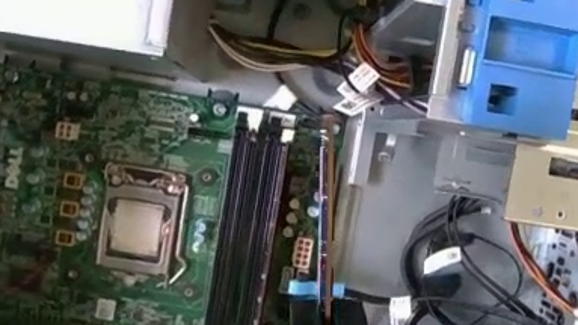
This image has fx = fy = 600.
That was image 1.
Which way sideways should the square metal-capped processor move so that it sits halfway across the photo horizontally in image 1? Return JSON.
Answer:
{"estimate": "right"}
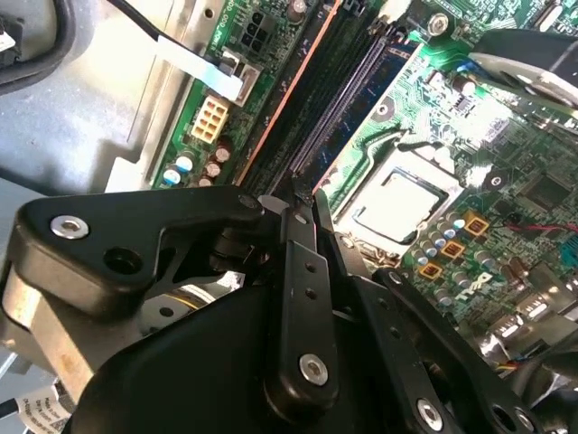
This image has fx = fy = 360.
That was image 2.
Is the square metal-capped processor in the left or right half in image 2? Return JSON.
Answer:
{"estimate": "right"}
